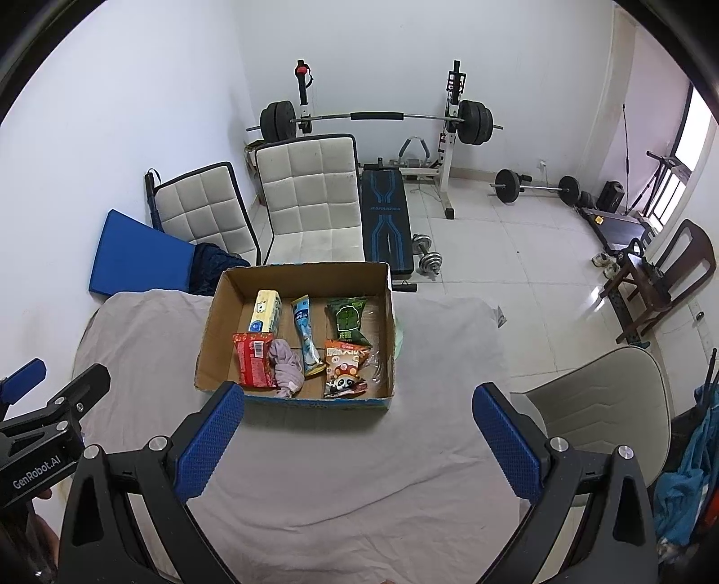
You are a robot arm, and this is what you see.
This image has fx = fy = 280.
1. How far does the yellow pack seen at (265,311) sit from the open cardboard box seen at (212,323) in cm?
10.8
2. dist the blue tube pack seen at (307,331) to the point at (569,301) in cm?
167.8
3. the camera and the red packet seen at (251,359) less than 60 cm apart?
Yes
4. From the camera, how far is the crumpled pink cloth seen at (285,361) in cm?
48.0
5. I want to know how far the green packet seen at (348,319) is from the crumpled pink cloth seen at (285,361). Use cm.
14.0
